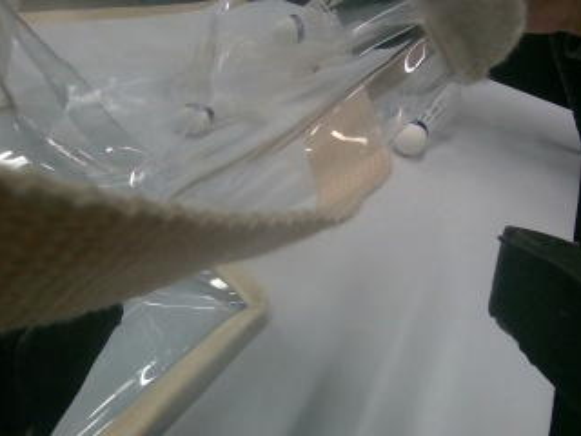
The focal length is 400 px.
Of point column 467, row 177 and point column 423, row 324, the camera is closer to point column 423, row 324.
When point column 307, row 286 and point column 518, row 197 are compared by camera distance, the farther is point column 518, row 197.
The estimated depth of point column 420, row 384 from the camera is 7.0 inches.
